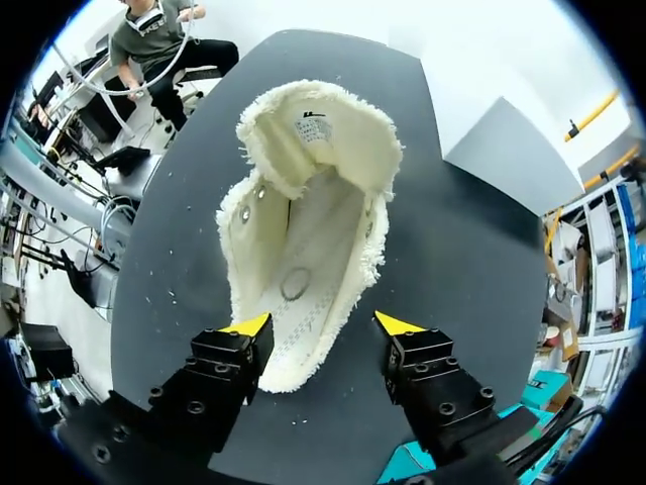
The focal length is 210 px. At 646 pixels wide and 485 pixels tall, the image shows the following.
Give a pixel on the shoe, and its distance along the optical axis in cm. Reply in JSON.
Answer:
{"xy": [308, 243], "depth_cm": 19.7}

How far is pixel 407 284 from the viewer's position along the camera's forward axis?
0.208 m

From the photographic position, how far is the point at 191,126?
23.1 cm

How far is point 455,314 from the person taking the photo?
0.204m

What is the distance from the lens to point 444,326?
200 mm

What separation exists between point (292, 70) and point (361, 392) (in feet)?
1.553

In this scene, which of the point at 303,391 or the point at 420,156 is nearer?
the point at 303,391

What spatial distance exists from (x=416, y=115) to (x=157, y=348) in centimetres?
47.6

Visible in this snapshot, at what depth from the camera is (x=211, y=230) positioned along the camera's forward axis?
0.199 m

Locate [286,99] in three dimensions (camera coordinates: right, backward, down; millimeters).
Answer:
(-20, -91, -73)

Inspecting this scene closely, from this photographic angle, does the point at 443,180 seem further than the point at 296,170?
Yes

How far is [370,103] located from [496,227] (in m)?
0.267

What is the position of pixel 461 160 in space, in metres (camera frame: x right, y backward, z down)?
(0.198, -0.244, -0.116)

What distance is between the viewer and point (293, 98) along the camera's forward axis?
0.092 m

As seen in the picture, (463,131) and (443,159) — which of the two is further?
(443,159)

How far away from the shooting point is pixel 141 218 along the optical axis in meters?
0.192

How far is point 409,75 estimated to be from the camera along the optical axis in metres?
0.318

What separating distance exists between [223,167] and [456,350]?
13.82 inches
